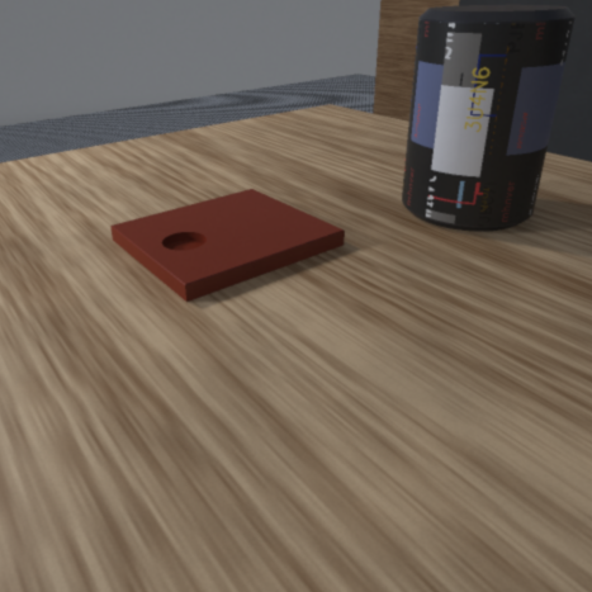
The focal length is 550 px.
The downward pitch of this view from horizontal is 30°.
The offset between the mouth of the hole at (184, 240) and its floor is 5 millimeters.
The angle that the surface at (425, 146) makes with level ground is 90°.
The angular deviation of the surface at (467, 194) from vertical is 0°.
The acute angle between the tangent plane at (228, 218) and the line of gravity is 90°.
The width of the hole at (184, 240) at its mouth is 23 millimeters.
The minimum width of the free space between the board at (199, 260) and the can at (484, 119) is 54 millimeters.
